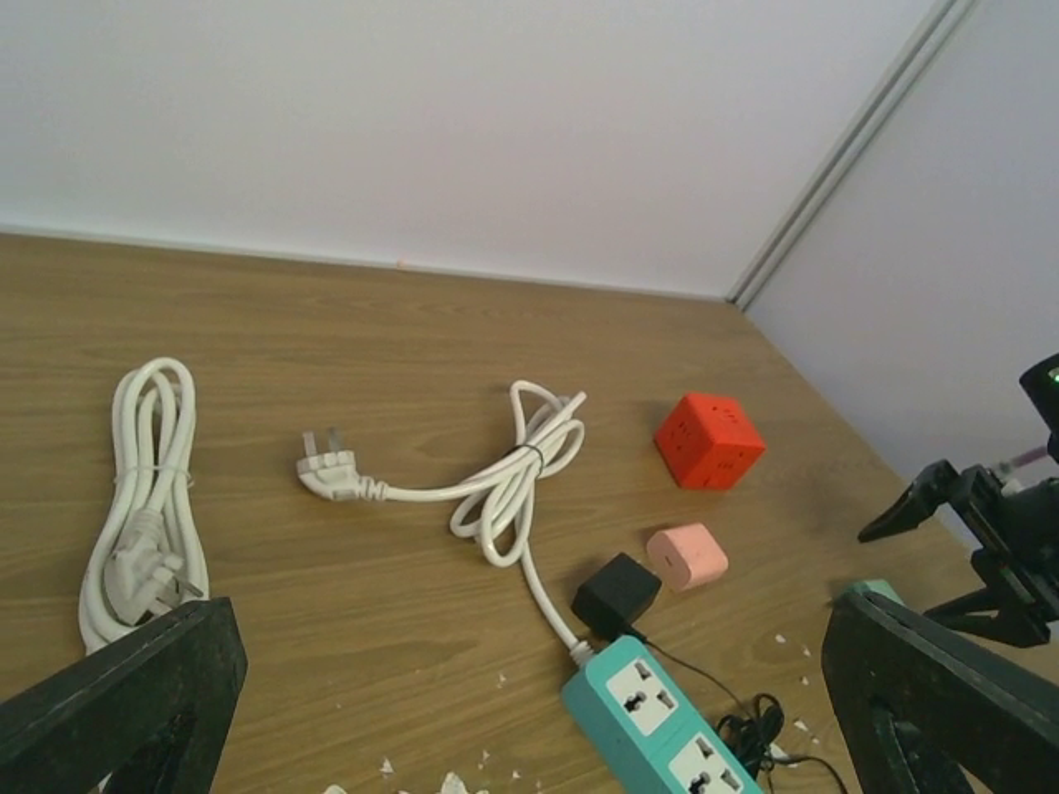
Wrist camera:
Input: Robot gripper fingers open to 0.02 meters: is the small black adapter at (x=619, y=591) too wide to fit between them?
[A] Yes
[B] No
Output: [A] Yes
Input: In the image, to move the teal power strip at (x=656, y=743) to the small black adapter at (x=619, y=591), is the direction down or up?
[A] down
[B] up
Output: [B] up
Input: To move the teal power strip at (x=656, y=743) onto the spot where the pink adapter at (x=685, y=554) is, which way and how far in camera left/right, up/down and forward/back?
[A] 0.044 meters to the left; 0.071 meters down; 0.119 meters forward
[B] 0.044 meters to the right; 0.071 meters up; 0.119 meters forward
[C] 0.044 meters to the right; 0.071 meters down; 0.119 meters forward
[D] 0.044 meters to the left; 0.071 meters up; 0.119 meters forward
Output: [B] 0.044 meters to the right; 0.071 meters up; 0.119 meters forward
